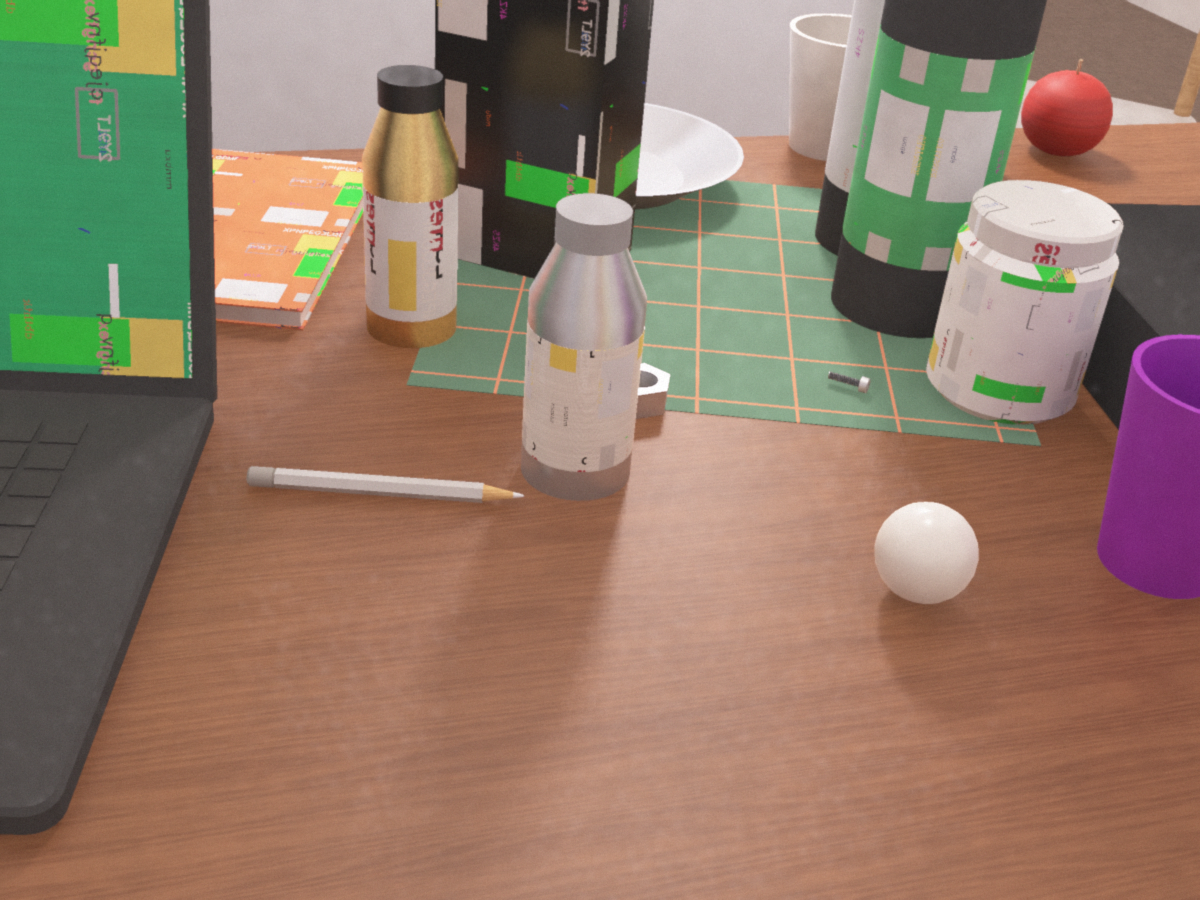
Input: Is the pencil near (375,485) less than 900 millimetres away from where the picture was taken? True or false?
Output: True
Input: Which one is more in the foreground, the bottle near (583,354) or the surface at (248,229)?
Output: bottle near (583,354)
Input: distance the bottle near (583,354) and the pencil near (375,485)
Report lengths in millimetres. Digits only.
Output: 106
